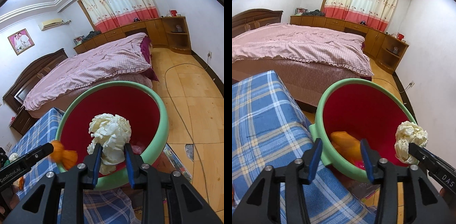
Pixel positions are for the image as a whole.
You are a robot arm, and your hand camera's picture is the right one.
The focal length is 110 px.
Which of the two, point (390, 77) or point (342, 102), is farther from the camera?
point (390, 77)

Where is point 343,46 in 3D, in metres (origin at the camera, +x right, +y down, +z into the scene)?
(-0.003, -0.482, 0.668)

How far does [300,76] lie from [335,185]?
636 mm

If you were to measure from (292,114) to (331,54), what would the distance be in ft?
1.67

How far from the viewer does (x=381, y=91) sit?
28.3cm

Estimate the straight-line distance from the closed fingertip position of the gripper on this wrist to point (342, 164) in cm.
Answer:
3.5

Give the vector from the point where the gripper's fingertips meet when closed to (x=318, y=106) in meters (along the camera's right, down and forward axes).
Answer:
(-0.043, -0.047, 0.054)

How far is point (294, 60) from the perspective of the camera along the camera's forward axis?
55.1 cm

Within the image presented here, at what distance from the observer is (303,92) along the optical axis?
675 millimetres

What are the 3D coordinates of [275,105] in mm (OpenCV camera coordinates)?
(-144, -15, 188)

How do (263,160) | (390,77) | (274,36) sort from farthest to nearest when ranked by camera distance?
(390,77), (274,36), (263,160)

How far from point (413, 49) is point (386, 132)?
1.94 meters

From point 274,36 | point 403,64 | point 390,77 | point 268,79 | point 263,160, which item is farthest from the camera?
point 390,77

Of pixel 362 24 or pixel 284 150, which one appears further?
pixel 362 24

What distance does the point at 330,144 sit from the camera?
0.15 meters

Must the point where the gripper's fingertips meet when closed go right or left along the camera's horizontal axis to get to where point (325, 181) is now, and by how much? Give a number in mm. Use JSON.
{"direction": "left", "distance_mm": 25}

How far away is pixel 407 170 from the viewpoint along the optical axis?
66mm

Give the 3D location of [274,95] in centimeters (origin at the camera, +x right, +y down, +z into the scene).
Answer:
(-15.8, -3.8, 20.3)

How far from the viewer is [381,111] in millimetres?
313

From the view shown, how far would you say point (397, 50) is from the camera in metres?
1.82

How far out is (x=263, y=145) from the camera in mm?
131

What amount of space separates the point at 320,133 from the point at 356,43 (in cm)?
112.4

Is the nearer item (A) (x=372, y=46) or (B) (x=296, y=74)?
(B) (x=296, y=74)

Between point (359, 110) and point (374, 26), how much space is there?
3070mm

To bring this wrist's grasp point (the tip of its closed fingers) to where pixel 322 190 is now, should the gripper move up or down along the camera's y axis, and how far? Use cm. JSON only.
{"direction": "down", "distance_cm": 7.3}

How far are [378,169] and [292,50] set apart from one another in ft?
2.47

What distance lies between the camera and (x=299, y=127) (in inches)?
6.96
